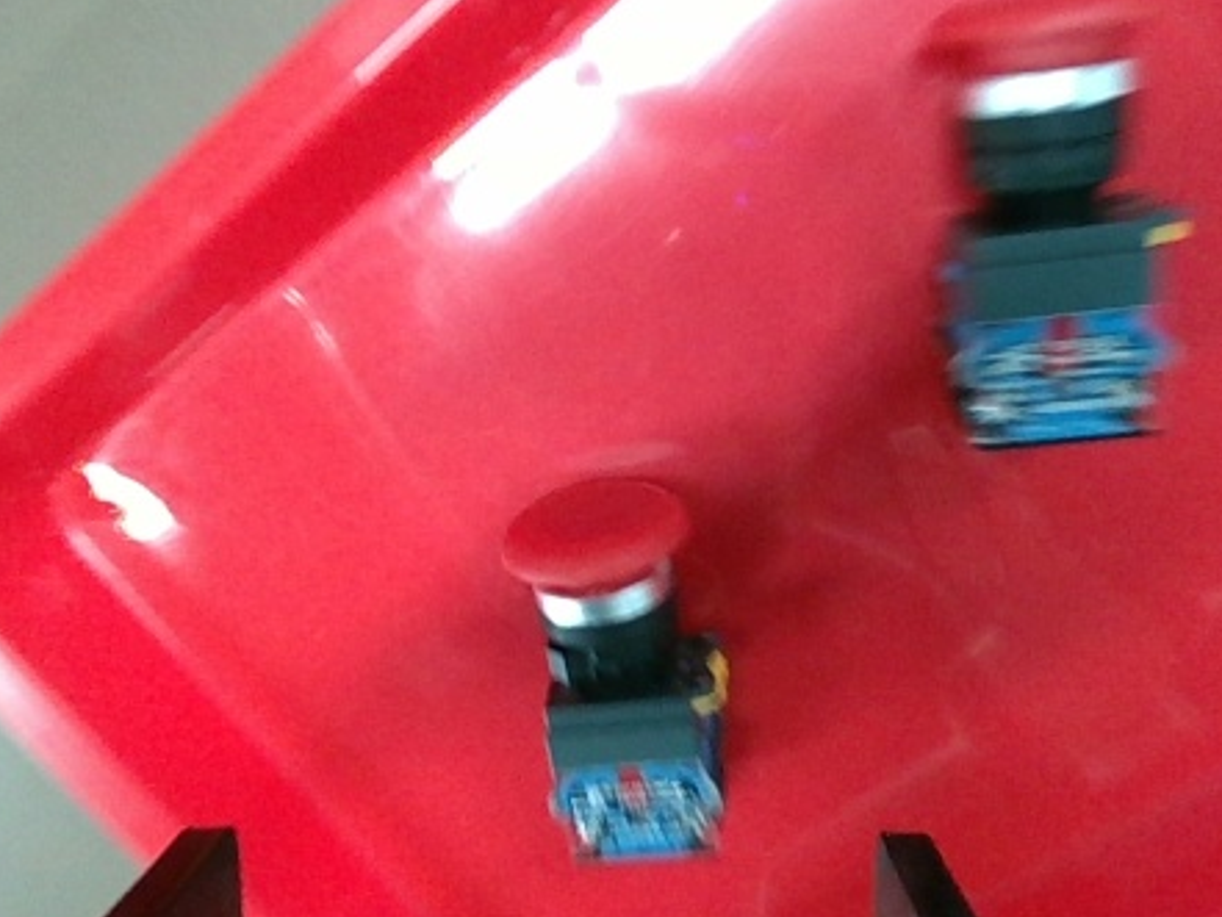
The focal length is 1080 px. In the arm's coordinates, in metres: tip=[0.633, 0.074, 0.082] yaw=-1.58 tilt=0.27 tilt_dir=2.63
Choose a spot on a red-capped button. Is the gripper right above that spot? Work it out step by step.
Red-capped button: at (594, 536)
Where the gripper would land: (611, 678)
Error right in the picture ≈ -0.004 m
Error up in the picture ≈ 0.027 m
Picture right, in the arm's axes = (cos(yaw), sin(yaw)) = (cos(-1.58), sin(-1.58)) = (-0.009, -1.000)
Picture up, in the arm's axes = (-sin(yaw), cos(yaw)) = (1.000, -0.009)
Move = error right × picture right + error up × picture up = -0.004 × (-0.009, -1.000) + 0.027 × (1.000, -0.009) = (0.027, 0.004) m
Goal = tip + move = (0.633, 0.074) + (0.027, 0.004) = (0.660, 0.078) m
Distance to move = √(0.027² + 0.004²) = 0.027 m
Lined up (within 0.02 m)? 0.027 ≥ 0.02, so no
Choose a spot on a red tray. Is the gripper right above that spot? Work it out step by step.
Red tray: at (594, 200)
Where the gripper would land: (611, 678)
Error right in the picture ≈ -0.006 m
Error up in the picture ≈ 0.089 m
Picture right, in the arm's axes = (cos(yaw), sin(yaw)) = (cos(-1.58), sin(-1.58)) = (-0.009, -1.000)
Picture up, in the arm's axes = (-sin(yaw), cos(yaw)) = (1.000, -0.009)
Move = error right × picture right + error up × picture up = -0.006 × (-0.009, -1.000) + 0.089 × (1.000, -0.009) = (0.089, 0.005) m
Goal = tip + move = (0.633, 0.074) + (0.089, 0.005) = (0.722, 0.079) m
Distance to move = √(0.089² + 0.005²) = 0.089 m
Lined up (within 0.02 m)? 0.089 ≥ 0.02, so no
